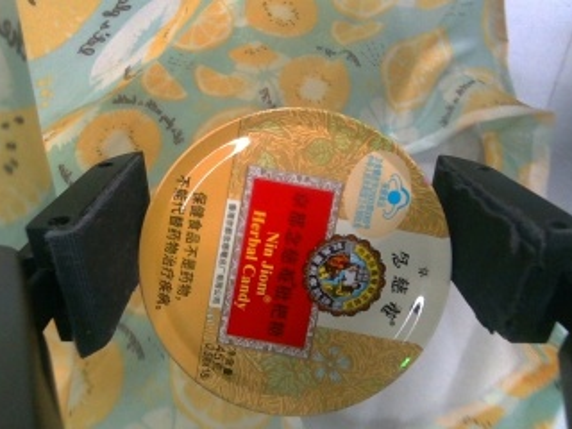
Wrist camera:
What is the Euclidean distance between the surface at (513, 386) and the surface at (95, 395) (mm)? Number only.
191

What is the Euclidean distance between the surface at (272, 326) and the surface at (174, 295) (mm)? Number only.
20

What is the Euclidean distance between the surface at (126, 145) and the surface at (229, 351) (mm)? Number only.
164

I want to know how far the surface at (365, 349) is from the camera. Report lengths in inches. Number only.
3.1

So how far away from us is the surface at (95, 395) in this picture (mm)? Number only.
156

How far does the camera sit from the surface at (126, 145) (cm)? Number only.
20.6

